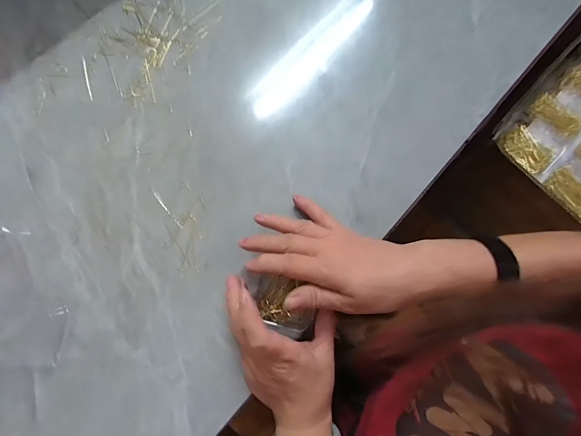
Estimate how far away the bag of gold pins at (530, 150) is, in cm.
49.1
